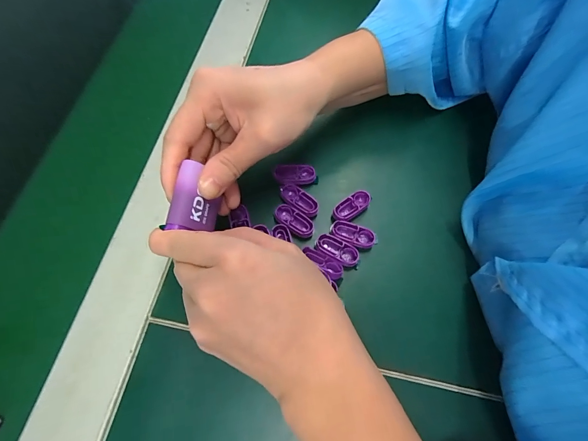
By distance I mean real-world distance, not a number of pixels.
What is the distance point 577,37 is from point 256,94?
192mm

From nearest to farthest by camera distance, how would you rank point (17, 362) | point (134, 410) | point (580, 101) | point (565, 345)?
point (565, 345) → point (580, 101) → point (134, 410) → point (17, 362)

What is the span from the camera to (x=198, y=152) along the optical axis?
0.213 metres

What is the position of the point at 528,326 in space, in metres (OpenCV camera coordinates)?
(0.119, 0.054, 0.164)

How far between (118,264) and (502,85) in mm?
323

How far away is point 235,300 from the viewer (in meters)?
0.147

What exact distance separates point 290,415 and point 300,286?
0.062m

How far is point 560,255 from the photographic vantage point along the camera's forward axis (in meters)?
0.169

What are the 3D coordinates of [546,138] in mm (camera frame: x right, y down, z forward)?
(143, -47, 182)

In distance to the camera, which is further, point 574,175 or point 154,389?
point 154,389

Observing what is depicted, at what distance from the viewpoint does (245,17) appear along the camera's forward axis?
1.176 feet

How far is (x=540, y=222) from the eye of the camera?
19.0 cm

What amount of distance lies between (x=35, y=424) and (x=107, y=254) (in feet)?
0.370

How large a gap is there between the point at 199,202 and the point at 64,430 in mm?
165

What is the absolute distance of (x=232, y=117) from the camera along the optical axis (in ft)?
0.653

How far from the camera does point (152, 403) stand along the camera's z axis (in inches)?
8.04

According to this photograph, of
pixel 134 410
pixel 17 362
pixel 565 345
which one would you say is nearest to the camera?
pixel 565 345

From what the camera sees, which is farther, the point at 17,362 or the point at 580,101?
the point at 17,362

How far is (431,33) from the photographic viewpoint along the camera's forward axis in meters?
0.235

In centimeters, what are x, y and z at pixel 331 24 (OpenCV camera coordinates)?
(4.4, -23.3, 38.3)

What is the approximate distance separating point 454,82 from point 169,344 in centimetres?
30.9

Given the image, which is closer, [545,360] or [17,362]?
[545,360]

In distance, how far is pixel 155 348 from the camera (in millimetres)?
219
